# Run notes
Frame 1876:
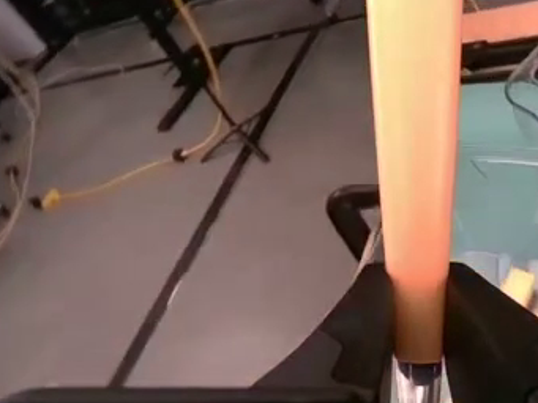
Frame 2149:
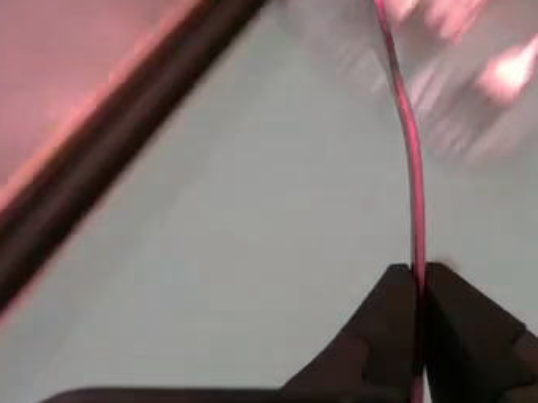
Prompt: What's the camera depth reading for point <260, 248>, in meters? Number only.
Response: 0.23

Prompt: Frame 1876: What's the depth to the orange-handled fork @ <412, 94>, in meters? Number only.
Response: 0.07

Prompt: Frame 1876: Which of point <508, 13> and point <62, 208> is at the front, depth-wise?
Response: point <508, 13>

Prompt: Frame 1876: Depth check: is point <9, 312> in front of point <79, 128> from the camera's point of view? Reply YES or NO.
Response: YES

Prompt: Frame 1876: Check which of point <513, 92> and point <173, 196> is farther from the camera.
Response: point <173, 196>

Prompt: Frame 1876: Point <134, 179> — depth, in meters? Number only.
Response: 2.56

